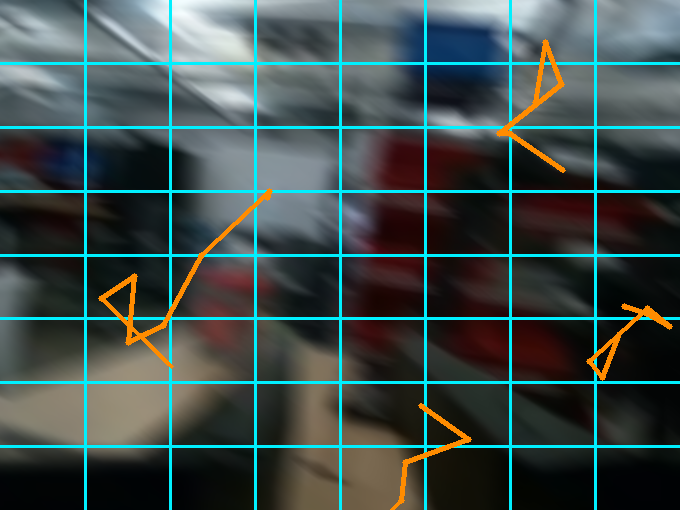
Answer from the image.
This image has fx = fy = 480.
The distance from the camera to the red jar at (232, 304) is 44.4 cm.
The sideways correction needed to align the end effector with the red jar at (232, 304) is 8.0 cm to the left.
